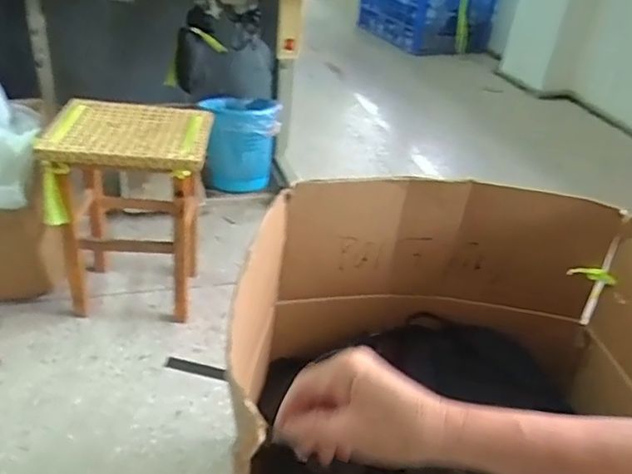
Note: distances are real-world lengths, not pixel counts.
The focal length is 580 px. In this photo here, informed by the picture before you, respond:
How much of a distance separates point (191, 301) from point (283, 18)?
2.863ft

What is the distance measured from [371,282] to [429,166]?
1.714m

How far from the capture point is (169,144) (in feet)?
4.196

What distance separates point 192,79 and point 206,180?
0.373m

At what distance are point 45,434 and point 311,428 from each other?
1.042 m

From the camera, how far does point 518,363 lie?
3.672 feet

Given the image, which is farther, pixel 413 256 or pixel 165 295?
pixel 165 295

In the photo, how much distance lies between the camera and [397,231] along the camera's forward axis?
3.402ft

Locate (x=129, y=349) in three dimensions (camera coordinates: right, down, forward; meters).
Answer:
(-0.458, 0.276, 1.418)

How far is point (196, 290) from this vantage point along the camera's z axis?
1.645 m

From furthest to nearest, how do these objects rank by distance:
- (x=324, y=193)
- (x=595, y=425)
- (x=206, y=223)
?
(x=206, y=223) → (x=324, y=193) → (x=595, y=425)

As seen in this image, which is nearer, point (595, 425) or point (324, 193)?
point (595, 425)

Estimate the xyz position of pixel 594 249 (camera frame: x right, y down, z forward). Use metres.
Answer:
(0.479, 0.021, 0.994)

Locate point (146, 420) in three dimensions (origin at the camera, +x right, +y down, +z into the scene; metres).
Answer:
(-0.368, 0.398, 1.256)

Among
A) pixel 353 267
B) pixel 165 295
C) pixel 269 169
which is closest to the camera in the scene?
pixel 353 267

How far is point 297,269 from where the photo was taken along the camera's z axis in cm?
102.4

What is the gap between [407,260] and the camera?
1073mm

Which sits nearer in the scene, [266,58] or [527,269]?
[527,269]

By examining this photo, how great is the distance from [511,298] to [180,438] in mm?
740

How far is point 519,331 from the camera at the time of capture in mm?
1112

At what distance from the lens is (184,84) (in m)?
1.805

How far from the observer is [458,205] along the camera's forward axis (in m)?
1.007

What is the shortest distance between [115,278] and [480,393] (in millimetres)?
1081
